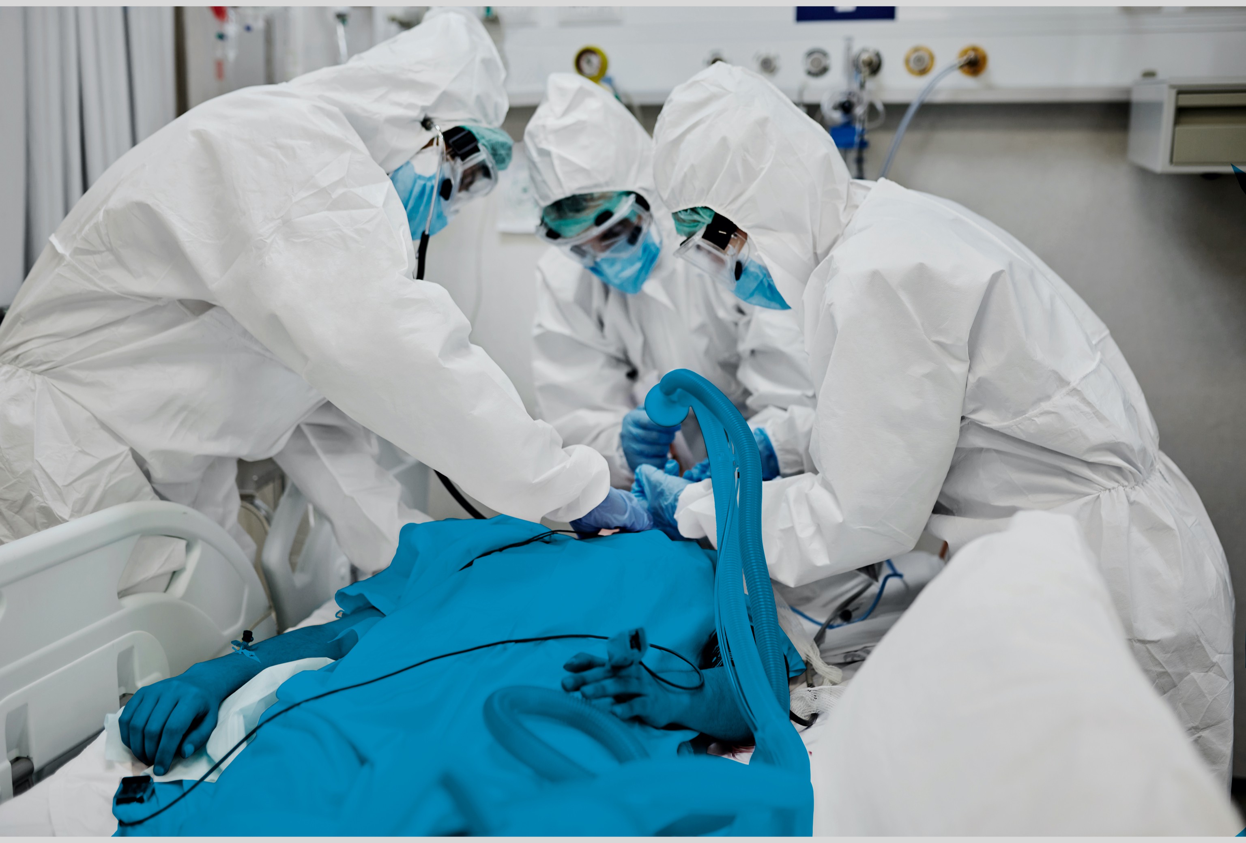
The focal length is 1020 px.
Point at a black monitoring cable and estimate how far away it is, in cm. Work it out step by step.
Pixel: (421, 663)
Opposite edges: (117, 822), (686, 657)
Apparent span = √((686 − 117)² + (822 − 657)²) = 592 px
Actual span ≈ 72.4 cm
Depth = focal length × actual span ÷ apparent span = 1020 × 72.4 ÷ 592 = 124.7 cm
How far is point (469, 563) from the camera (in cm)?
144.7
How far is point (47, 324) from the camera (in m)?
1.443
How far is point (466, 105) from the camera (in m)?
1.745
